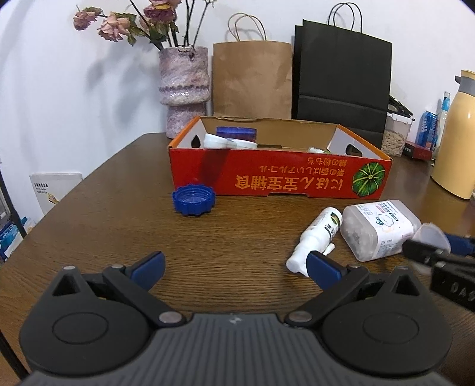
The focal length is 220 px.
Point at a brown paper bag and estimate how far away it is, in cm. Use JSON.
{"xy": [251, 73], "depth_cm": 48.7}
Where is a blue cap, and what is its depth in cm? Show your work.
Pixel: (195, 200)
Edge pixels: (172, 199), (214, 200)
Apparent span = √((214 − 172)² + (200 − 199)²) = 42 px
True span ≈ 5.1 cm
Distance from the camera = focal length × true span / apparent span = 220 × 5.1 / 42 = 26.7 cm
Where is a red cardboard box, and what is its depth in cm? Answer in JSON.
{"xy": [282, 165], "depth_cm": 27.8}
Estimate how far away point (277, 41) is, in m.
0.49
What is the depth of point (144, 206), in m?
0.28
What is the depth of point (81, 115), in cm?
61.6
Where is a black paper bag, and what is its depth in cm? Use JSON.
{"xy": [345, 66], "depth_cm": 41.6}
